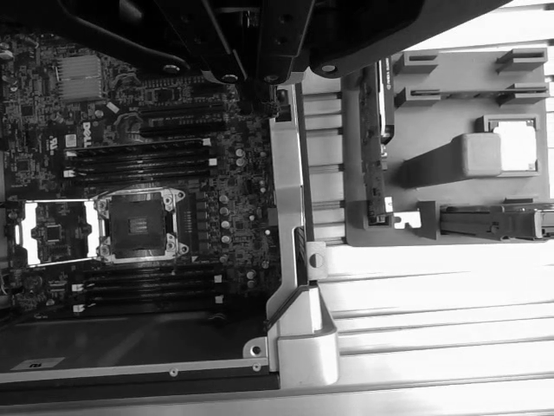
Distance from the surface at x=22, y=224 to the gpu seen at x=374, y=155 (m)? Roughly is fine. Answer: 0.32 m
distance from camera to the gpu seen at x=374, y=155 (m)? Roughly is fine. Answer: 0.30 m
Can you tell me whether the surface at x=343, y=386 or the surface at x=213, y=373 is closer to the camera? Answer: the surface at x=213, y=373
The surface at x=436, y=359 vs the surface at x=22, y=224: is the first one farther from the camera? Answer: yes
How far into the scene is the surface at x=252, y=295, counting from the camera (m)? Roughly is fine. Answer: 0.35 m
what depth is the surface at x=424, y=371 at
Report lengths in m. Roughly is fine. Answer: 0.36 m
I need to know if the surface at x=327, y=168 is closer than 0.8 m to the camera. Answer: yes
